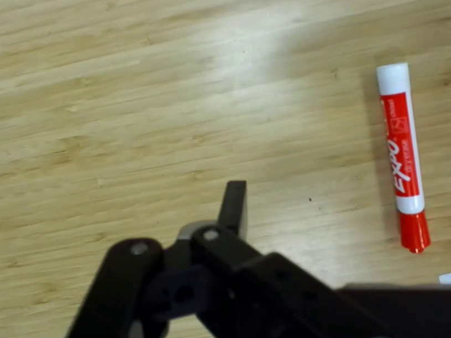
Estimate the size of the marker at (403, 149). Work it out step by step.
Actual size ≈ 11.9 cm
Opposite edges: (391, 64), (418, 252)
Apparent size = √((418 - 391)² + (252 - 64)²) = 190 px
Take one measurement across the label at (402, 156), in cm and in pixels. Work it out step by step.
Actual size ≈ 6.3 cm
Opposite edges: (393, 94), (408, 197)
Apparent size = √((408 - 393)² + (197 - 94)²) = 104 px
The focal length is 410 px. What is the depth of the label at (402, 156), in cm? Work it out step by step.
Depth = focal length × actual size / apparent size = 410 × 6.3 / 104 = 24.8 cm
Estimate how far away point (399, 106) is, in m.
0.233
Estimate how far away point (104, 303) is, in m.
0.088
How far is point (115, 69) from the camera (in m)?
0.255
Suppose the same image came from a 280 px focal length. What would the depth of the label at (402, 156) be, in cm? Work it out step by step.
Depth = focal length × actual size / apparent size = 280 × 6.3 / 104 = 17.0 cm
